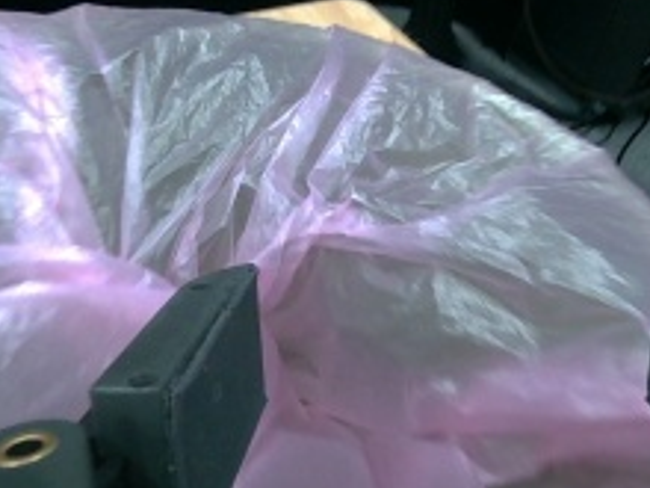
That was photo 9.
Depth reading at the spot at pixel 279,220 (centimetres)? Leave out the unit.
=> 16.1
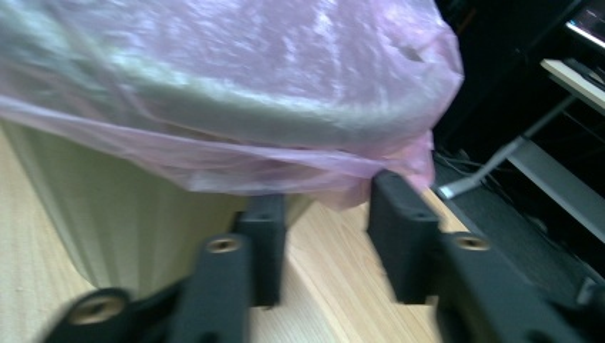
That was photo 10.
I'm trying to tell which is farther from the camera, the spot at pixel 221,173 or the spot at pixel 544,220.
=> spot at pixel 544,220
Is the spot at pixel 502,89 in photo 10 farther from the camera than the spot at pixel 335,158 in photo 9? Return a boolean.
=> True
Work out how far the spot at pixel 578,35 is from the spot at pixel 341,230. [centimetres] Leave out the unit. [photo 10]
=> 164.4
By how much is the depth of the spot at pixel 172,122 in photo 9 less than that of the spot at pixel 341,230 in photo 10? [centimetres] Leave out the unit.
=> 14.9
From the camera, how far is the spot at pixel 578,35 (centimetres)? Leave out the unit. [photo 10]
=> 131.5
